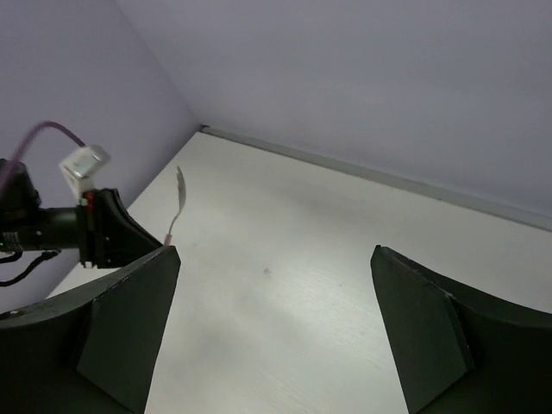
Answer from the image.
1. How much depth separates the point at (90, 229) from the point at (449, 105), in m? Digits only.
0.065
2. How much depth separates the point at (441, 45) from the point at (102, 21), in m? Digits only.
0.349
3. How much depth separates the point at (354, 387) from the point at (297, 109), in m? Digits only.
0.219
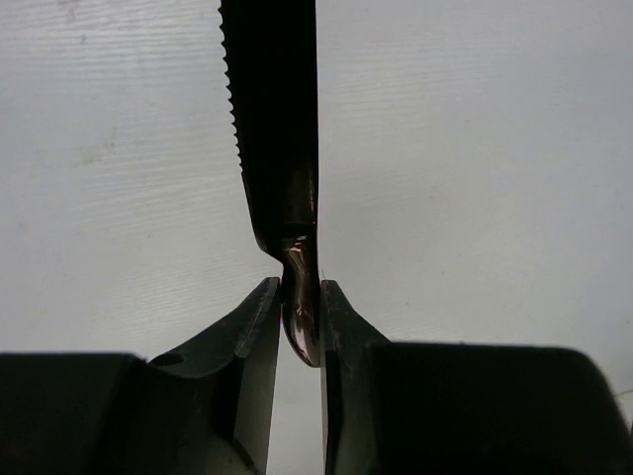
4. How much depth separates the point at (344, 436) from the point at (26, 277), in m? Digits only.
0.192
5. How much depth separates the point at (594, 456) from the point at (501, 273), in m? Digits only.
0.310
6. How much depth separates the point at (87, 158) from the point at (521, 65), in m? Digits only.
0.045
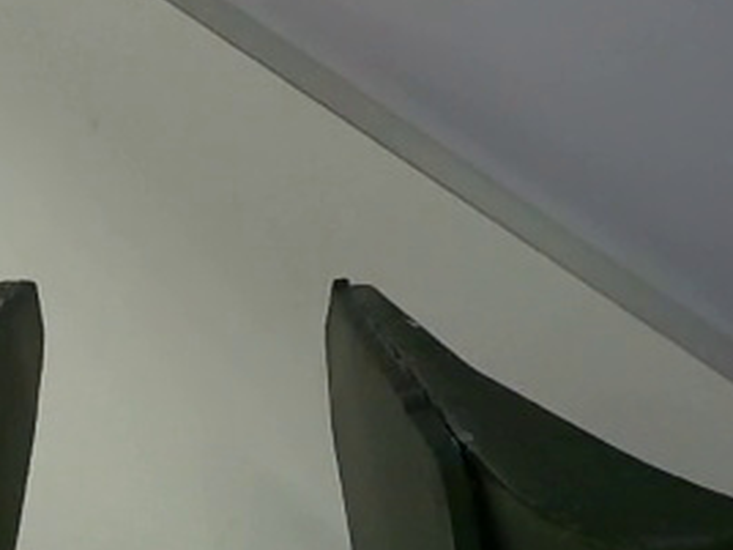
7. How much depth separates the point at (655, 524) from the point at (690, 299), in m? Digits only.
0.547
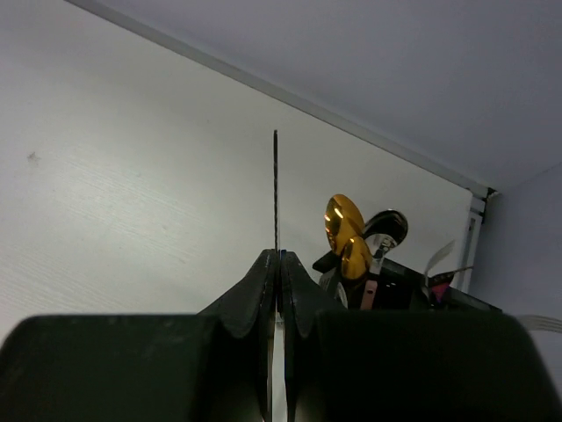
8. How much depth separates the point at (361, 302) from the point at (505, 274), in m? Digits only.
0.124
